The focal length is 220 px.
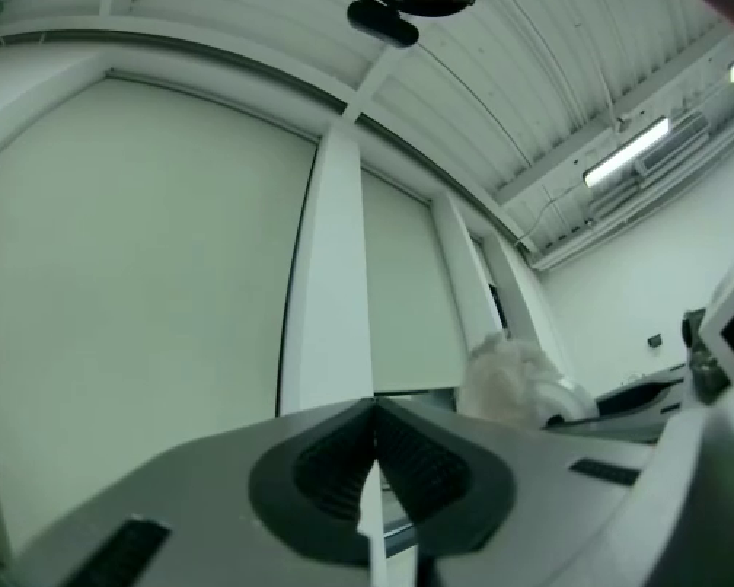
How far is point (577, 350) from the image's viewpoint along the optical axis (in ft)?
7.270

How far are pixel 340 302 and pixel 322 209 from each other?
0.412m

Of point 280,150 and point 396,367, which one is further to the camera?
point 280,150

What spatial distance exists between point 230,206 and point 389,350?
2.865ft

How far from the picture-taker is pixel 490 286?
6.639 ft

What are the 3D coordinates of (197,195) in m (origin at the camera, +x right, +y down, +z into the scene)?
(-0.658, -0.373, 0.695)

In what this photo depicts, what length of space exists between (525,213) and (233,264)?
3.026 m

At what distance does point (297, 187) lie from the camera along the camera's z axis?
3.400 ft

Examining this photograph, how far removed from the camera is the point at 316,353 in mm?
577

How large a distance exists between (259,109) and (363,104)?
664 millimetres

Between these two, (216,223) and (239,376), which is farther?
(216,223)

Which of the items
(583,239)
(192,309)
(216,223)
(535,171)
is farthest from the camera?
(583,239)

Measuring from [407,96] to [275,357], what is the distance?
1.864 meters

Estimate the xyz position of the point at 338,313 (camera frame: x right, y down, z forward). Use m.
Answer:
(-0.089, 0.064, 0.678)

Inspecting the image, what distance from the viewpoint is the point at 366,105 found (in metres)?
1.201

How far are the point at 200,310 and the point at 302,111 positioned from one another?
4.275 feet

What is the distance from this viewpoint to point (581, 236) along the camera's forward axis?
7.111ft

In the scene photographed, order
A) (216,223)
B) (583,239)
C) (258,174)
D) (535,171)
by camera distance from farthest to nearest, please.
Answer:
(583,239)
(535,171)
(258,174)
(216,223)

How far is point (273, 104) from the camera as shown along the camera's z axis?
1039 mm

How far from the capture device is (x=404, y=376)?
873mm

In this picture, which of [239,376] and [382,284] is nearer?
[239,376]

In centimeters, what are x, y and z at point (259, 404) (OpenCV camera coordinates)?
(-30.9, 31.6, 56.1)

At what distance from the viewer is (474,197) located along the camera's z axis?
80.08 inches
